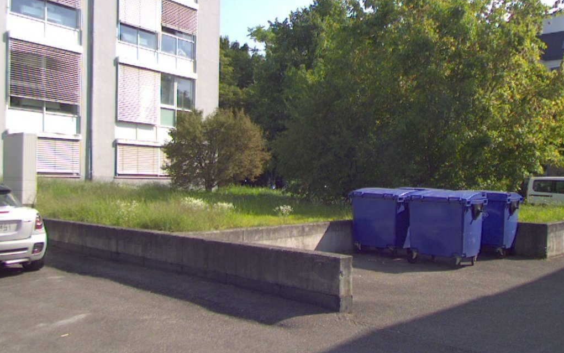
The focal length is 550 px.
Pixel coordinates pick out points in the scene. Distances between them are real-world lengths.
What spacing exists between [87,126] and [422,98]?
1229 cm

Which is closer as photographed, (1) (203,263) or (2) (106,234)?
(1) (203,263)

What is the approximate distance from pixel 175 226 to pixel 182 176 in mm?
10743

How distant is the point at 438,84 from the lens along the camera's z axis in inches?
549

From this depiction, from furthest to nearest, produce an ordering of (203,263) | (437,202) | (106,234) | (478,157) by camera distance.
(478,157) > (437,202) > (106,234) > (203,263)

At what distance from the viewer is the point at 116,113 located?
21.6 m

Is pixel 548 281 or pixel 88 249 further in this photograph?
pixel 88 249

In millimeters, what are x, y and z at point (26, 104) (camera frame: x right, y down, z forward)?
(-9752, -2646, 20927)

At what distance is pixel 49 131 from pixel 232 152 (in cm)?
641

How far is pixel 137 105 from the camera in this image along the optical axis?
2234 centimetres

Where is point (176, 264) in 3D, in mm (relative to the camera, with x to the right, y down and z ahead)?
(-1502, 1191, 7758)

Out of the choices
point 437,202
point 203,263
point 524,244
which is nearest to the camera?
point 203,263

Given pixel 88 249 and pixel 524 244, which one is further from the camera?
pixel 524 244

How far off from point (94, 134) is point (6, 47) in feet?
13.8

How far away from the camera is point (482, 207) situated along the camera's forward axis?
32.1 feet

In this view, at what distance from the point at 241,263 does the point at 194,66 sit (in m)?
19.5

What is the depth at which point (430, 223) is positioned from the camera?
10.1 metres

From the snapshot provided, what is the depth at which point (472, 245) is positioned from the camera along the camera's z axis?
979 centimetres

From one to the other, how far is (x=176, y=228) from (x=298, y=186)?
8735 millimetres

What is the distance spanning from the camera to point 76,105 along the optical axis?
20.3 m

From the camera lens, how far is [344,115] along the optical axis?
612 inches

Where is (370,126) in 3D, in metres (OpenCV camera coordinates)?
(2.50, -1.34, 15.43)

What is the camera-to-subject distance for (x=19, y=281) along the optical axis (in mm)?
7644
